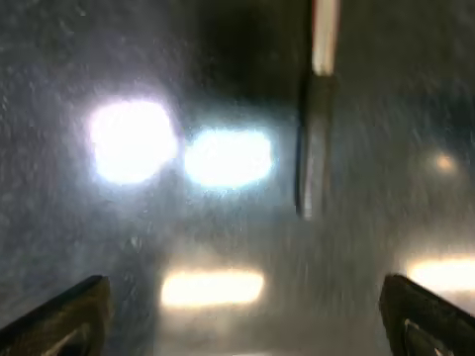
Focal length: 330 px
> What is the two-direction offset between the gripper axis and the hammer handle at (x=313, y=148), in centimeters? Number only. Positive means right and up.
(3.7, 0.1)
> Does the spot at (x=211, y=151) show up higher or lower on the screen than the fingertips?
higher
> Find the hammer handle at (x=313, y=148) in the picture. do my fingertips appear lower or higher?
lower
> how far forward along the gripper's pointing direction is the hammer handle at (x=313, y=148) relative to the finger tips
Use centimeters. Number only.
10.3
